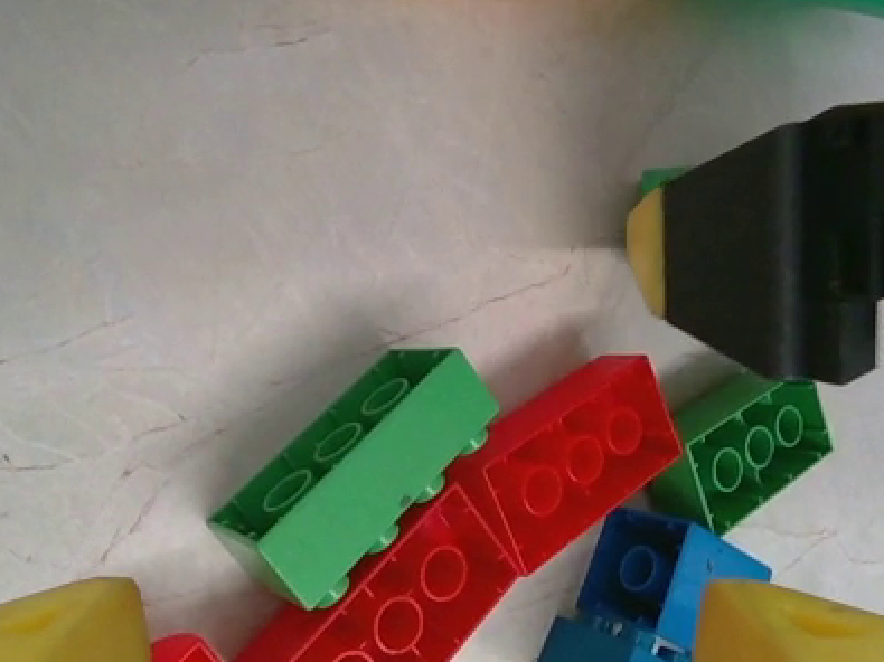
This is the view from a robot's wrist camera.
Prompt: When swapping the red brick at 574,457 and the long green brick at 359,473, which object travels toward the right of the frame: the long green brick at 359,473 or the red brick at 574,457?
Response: the long green brick

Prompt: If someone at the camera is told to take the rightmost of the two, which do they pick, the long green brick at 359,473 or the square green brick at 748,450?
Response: the square green brick

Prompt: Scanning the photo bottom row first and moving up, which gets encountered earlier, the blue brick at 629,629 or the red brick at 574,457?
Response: the blue brick

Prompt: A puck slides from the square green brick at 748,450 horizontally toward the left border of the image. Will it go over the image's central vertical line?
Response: yes

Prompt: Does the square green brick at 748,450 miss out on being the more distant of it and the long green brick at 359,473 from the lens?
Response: no

